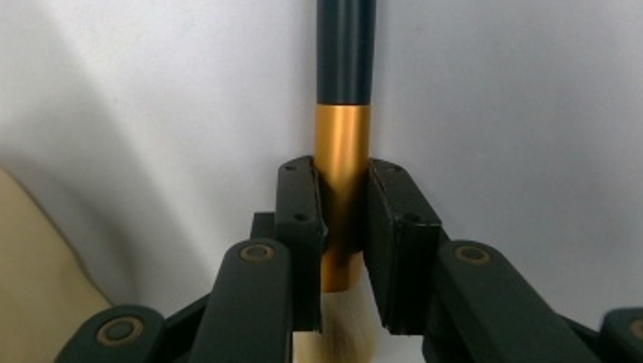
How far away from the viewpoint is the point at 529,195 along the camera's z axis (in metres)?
0.11

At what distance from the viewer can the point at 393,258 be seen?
0.07 metres

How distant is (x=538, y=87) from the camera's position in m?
0.10

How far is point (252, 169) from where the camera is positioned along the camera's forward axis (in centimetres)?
10.7

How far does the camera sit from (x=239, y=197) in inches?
4.29

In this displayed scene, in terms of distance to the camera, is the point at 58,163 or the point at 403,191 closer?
the point at 403,191

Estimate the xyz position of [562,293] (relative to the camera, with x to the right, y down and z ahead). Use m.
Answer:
(0.069, 0.032, 0.118)

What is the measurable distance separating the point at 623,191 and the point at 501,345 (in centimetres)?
8.1

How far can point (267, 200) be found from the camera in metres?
0.11

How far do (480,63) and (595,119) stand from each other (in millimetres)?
32

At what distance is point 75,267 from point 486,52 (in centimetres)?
12.1

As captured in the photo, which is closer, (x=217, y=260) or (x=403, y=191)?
(x=403, y=191)

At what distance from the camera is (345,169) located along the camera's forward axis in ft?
0.28

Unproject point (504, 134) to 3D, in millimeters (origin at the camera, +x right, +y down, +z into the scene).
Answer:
(46, -12, 104)

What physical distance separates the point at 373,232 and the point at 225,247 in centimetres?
4.9

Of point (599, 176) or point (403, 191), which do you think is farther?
point (599, 176)

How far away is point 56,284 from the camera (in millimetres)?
97
